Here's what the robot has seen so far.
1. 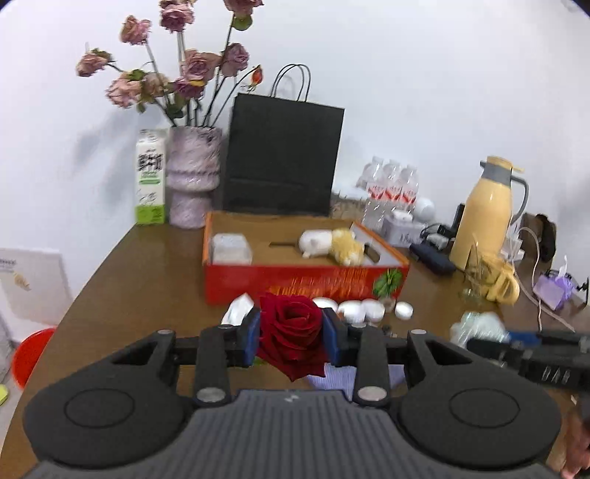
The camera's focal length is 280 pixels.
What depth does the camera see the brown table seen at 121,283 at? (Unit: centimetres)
37.8
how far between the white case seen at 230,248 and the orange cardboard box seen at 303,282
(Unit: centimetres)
15.5
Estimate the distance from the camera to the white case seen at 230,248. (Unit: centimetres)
47.1
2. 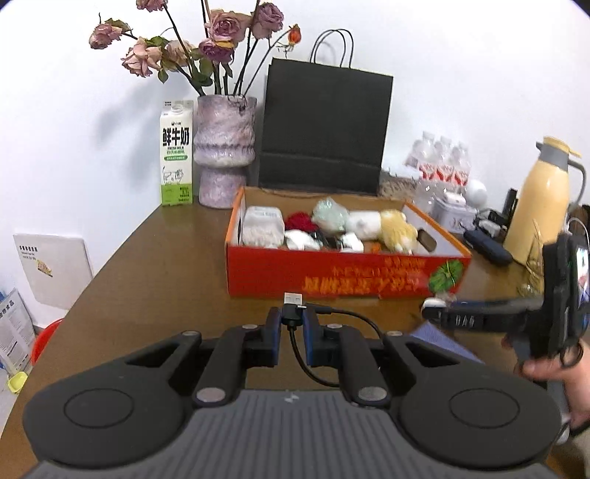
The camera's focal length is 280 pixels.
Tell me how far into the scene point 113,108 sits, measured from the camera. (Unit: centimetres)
54.0
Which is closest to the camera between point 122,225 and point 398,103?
point 398,103
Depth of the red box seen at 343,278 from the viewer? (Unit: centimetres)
31.6
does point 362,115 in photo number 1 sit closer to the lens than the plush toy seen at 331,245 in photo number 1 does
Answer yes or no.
No.
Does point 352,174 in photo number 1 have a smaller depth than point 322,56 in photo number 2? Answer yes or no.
No.
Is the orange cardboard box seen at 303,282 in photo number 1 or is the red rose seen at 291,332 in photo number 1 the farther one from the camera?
orange cardboard box
